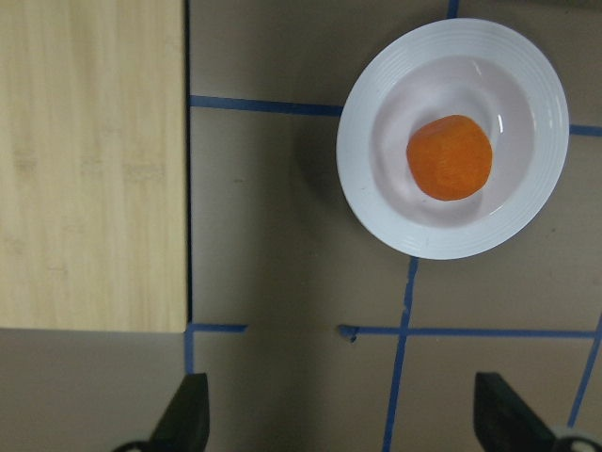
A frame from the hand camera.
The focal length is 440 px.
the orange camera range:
0.41 metres
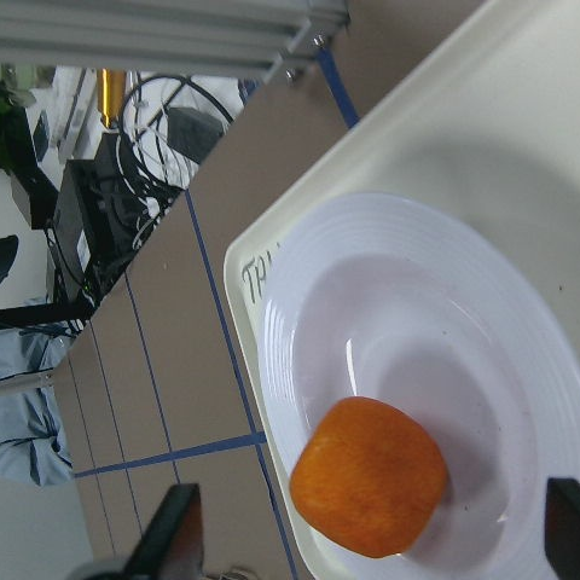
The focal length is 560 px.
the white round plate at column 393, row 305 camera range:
0.31 metres
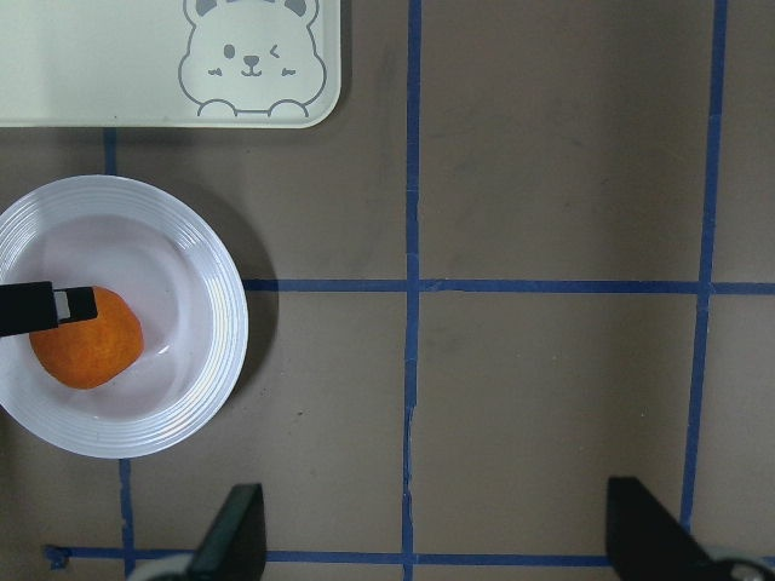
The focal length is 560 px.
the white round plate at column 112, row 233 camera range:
0.44 metres
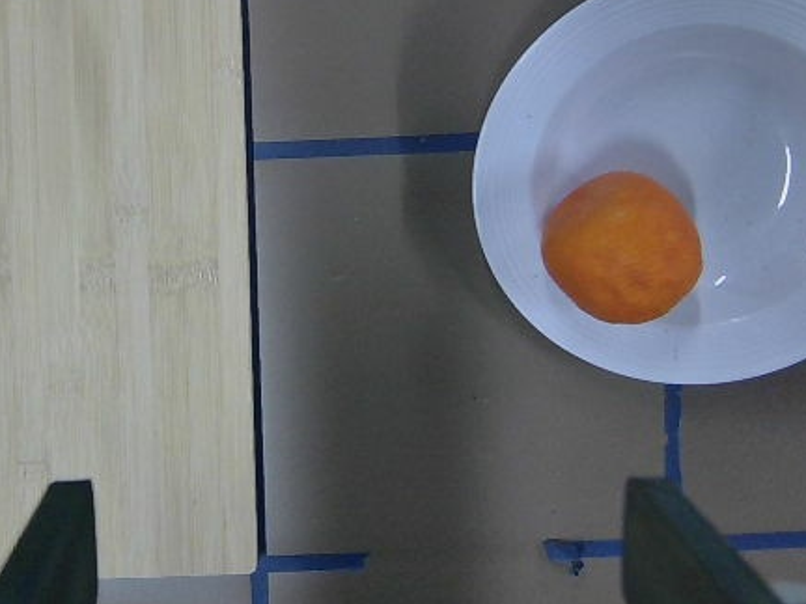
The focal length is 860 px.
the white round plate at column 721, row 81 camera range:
0.48 metres
